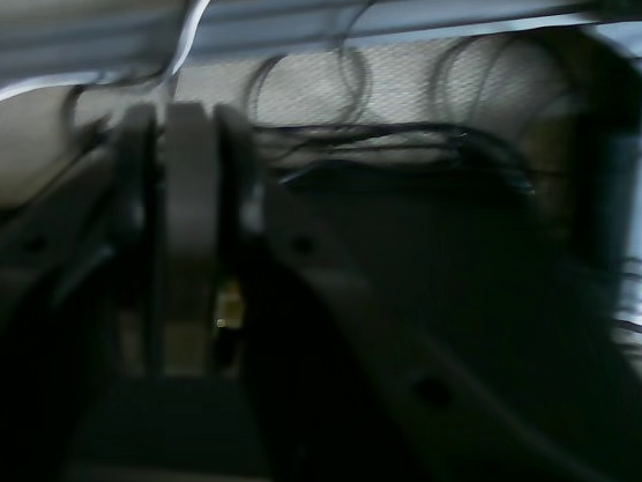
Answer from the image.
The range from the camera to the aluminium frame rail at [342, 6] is 63 cm.
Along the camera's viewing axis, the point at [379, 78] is 70 cm out.
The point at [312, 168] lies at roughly 74 cm from the camera.
